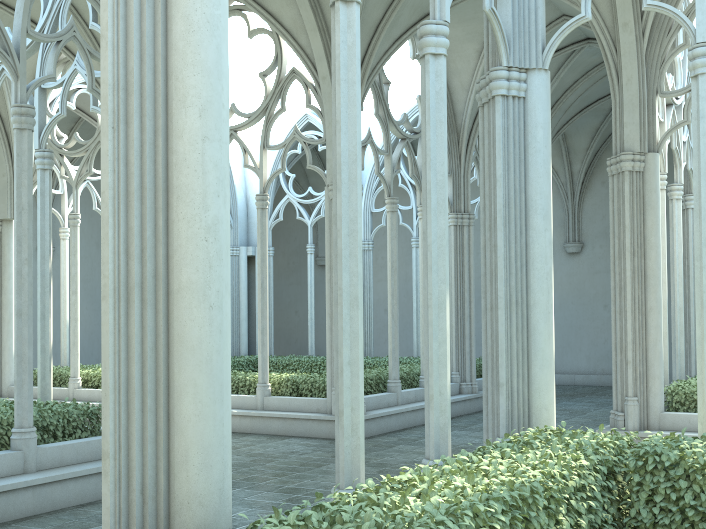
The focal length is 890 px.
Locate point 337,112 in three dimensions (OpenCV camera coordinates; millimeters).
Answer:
(-99, -939, 5522)

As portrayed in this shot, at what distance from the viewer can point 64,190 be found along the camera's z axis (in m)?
20.2

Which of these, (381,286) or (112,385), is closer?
(112,385)

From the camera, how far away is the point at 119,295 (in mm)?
3806

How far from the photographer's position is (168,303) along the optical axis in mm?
3886

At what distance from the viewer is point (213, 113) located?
12.9ft

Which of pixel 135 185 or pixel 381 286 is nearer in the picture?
pixel 135 185

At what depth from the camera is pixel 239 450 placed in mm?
12700

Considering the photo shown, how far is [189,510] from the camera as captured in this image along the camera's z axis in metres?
3.78

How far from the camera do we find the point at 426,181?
6.62m

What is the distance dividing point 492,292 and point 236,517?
3194 millimetres

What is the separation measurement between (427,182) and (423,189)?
10 cm

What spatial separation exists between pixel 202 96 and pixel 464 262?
14559 mm

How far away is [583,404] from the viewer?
19133 millimetres

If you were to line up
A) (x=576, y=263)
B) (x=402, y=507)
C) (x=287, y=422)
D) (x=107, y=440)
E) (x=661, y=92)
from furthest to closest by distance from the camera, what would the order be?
(x=576, y=263)
(x=287, y=422)
(x=661, y=92)
(x=402, y=507)
(x=107, y=440)

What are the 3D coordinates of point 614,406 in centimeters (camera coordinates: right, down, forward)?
(358, 195, 1202)

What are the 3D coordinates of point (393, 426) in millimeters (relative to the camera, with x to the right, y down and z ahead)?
(688, 2731, 14789)

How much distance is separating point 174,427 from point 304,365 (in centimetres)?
1976

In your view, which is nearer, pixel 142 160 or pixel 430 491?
pixel 142 160

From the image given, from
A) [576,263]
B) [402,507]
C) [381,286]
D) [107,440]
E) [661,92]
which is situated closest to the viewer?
[107,440]

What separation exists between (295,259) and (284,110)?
15220mm

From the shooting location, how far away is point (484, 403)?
8.09m

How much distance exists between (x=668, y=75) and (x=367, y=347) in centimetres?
1182
